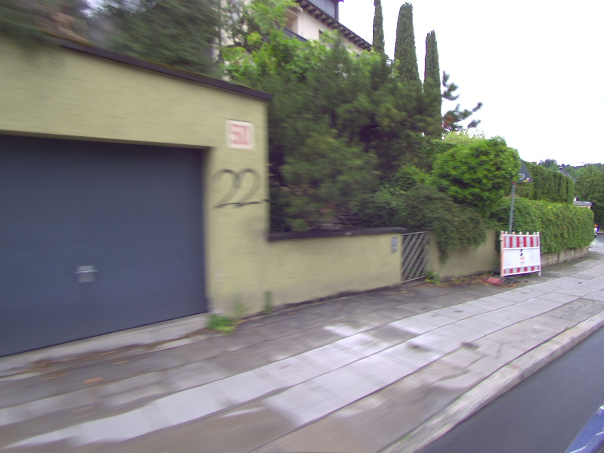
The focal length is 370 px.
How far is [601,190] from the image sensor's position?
50.6 meters

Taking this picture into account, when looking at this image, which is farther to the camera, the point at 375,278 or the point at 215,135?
the point at 375,278

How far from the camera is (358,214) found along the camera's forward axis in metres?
9.36

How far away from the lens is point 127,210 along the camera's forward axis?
14.3 ft

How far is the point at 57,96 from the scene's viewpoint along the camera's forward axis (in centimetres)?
367

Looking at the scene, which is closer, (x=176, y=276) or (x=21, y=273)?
(x=21, y=273)

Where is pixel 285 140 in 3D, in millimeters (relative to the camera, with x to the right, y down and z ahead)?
(-255, -1259, 5697)

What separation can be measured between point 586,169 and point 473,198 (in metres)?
56.9

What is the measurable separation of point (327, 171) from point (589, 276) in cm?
907

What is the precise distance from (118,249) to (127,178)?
79 centimetres

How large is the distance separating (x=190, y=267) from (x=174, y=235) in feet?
1.48

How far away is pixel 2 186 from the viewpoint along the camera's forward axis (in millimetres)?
3682

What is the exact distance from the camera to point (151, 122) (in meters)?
4.20

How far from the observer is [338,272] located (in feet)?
20.0

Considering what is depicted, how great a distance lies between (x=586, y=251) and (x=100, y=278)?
61.4 feet

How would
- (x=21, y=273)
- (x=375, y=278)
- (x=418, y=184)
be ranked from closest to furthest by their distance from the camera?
(x=21, y=273)
(x=375, y=278)
(x=418, y=184)

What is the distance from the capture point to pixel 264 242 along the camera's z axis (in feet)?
17.1

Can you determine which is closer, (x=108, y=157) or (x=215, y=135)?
(x=108, y=157)

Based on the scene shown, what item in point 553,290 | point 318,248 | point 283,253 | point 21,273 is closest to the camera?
point 21,273

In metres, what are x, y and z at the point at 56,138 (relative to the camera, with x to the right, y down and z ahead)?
(-2.52, -0.87, 3.91)

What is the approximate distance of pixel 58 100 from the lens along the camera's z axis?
12.0ft

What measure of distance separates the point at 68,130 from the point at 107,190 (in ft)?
2.47

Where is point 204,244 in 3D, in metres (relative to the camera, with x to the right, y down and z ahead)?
(-1.29, 0.22, 4.99)
